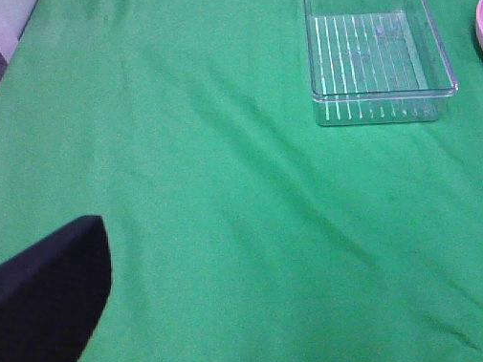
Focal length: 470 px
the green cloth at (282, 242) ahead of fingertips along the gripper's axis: 8.8 inches
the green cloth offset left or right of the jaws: left by 0.4 inches
